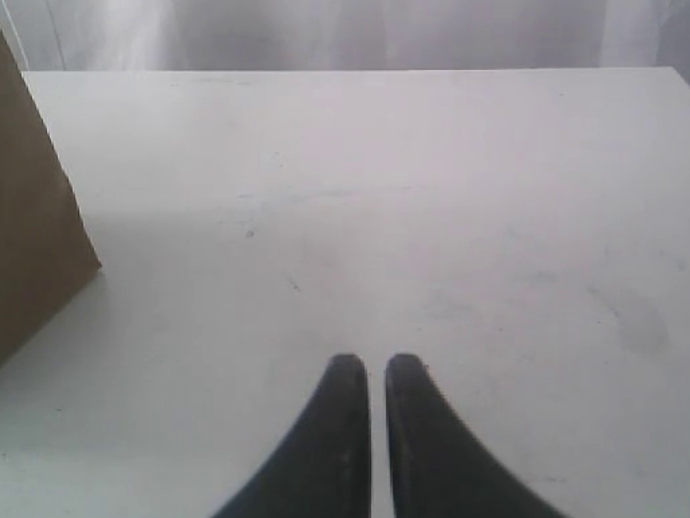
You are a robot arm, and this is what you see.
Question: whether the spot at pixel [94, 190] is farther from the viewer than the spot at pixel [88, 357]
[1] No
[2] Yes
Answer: 2

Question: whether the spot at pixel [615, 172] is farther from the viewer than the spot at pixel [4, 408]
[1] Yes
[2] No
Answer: 1

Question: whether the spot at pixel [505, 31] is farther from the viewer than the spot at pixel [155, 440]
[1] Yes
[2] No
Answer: 1

